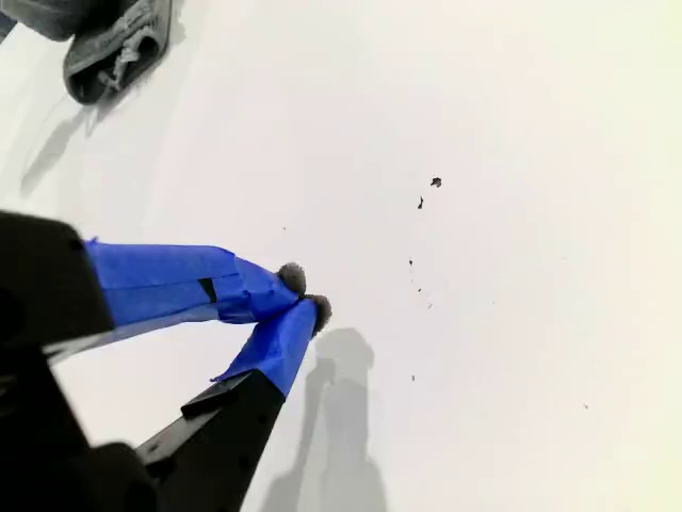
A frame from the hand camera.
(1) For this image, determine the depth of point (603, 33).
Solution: 5.6 in.
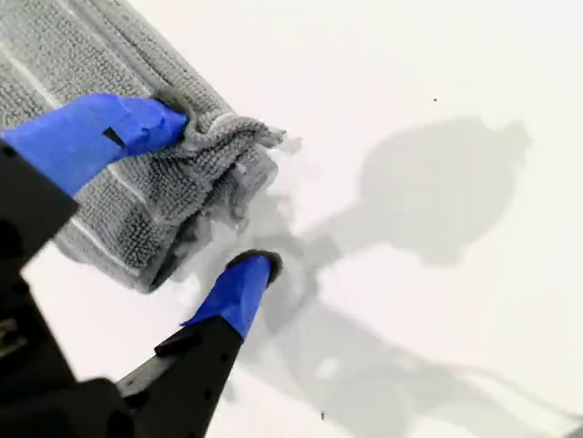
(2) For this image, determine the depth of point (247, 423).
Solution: 8.1 in.
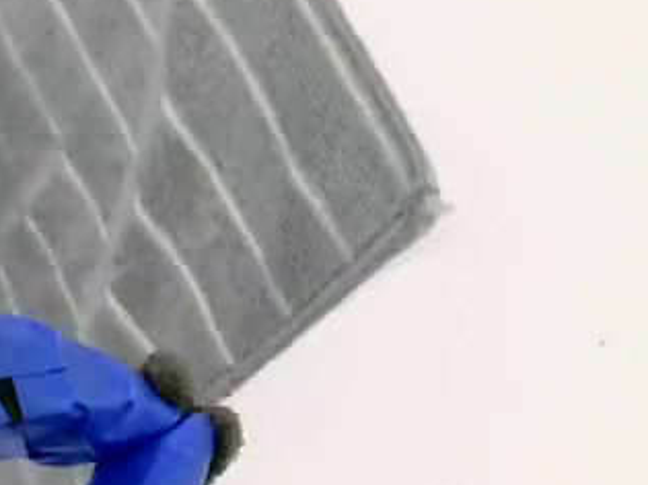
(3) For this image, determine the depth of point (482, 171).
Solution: 8.8 in.
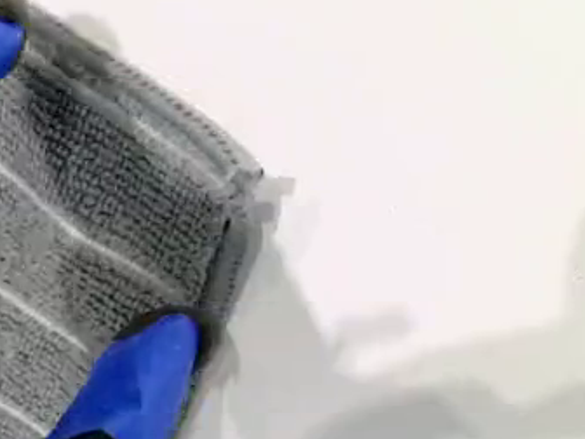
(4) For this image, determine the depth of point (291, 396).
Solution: 5.6 in.
